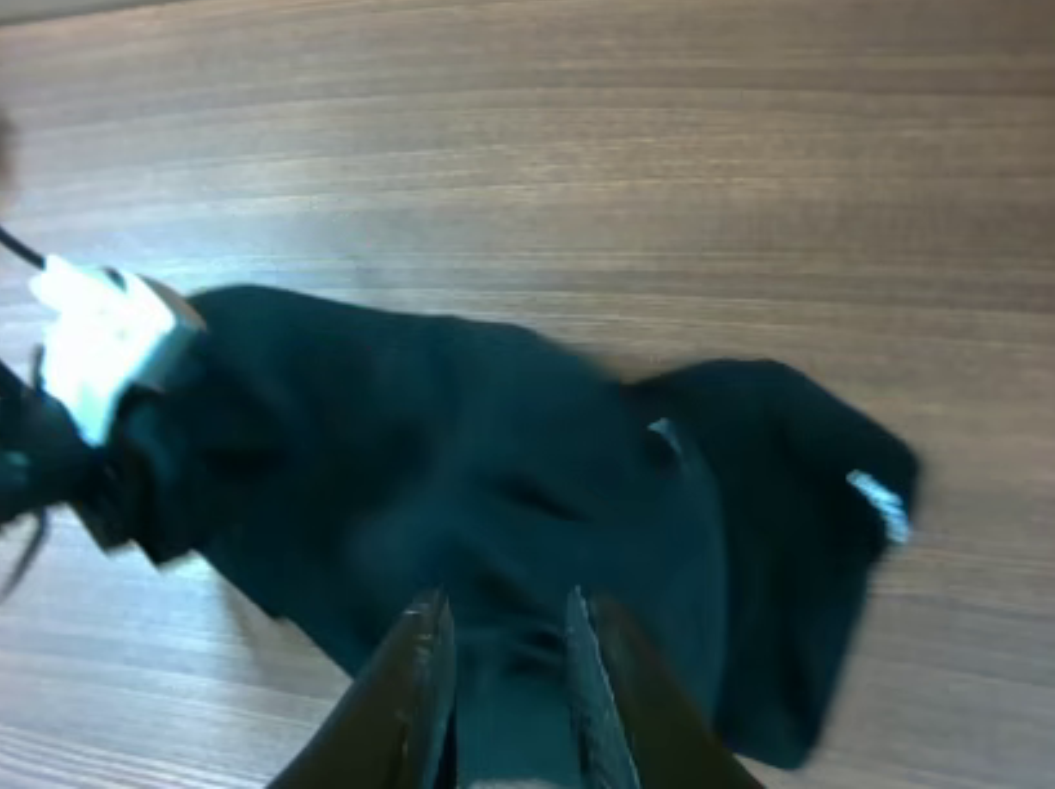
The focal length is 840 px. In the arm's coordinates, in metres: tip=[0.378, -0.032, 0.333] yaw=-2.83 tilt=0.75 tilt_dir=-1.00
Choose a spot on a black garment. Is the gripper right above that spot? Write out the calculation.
Black garment: at (414, 455)
Where the gripper would land: (687, 586)
Offset right in the image ≈ -0.145 m
Offset up in the image ≈ 0.068 m
Image right, in the arm's axes = (cos(yaw), sin(yaw)) = (cos(-2.83), sin(-2.83)) = (-0.952, -0.307)
Image up, in the arm's axes = (-sin(yaw), cos(yaw)) = (0.307, -0.952)
Move = offset right × image right + offset up × image up = -0.145 × (-0.952, -0.307) + 0.068 × (0.307, -0.952) = (0.159, -0.020) m
Goal = tip + move = (0.378, -0.032) + (0.159, -0.020) = (0.537, -0.052) m
Distance to move = √(0.159² + (-0.020)²) = 0.160 m
Lined up (within 0.02 m)? 0.160 ≥ 0.02, so no
